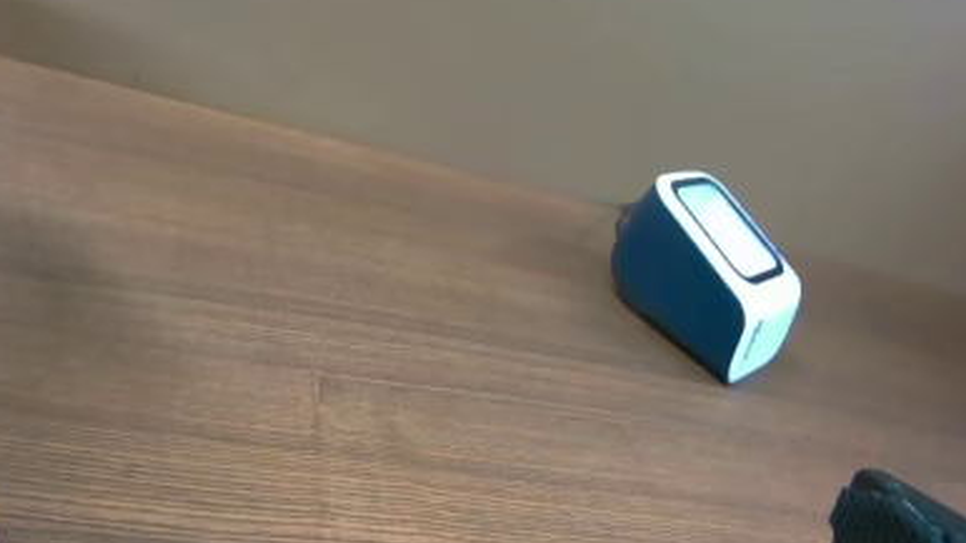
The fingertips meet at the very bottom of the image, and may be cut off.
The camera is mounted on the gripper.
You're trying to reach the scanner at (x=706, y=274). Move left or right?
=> Right
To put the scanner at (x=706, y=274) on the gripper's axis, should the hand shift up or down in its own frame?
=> Down
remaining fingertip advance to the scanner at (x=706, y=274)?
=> 0.367 meters
